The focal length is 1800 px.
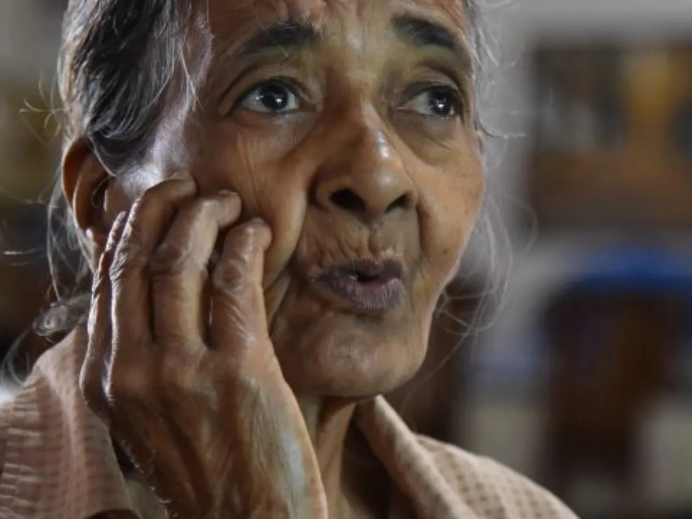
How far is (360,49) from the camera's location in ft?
3.99

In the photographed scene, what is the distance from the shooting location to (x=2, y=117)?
6688mm

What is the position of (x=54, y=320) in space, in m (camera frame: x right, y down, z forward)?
(-0.22, 0.05, 1.39)

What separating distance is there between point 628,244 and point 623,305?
2.24 meters

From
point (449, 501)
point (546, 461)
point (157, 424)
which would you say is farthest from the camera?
point (546, 461)

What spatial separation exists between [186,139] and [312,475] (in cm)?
25

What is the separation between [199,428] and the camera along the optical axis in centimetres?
107

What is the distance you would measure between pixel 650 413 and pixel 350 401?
5016 mm

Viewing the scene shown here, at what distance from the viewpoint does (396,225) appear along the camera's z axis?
3.95 ft

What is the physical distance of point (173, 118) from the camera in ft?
4.00

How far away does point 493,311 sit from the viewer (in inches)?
64.2

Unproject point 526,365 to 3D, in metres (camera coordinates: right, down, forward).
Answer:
(0.73, 0.43, 7.30)

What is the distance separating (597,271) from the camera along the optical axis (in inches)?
318

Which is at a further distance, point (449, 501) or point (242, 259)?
point (449, 501)

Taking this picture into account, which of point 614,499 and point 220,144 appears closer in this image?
point 220,144

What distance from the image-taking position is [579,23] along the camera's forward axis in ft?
28.1

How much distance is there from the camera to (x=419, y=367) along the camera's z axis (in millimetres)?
1244

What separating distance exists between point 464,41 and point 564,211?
24.0 ft

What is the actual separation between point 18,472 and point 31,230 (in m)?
5.30

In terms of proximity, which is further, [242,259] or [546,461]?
[546,461]

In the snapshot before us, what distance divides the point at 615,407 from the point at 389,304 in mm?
4994

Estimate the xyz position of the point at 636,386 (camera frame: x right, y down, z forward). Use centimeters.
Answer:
(98, 43, 608)

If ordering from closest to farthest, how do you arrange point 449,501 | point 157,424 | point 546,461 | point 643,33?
1. point 157,424
2. point 449,501
3. point 546,461
4. point 643,33
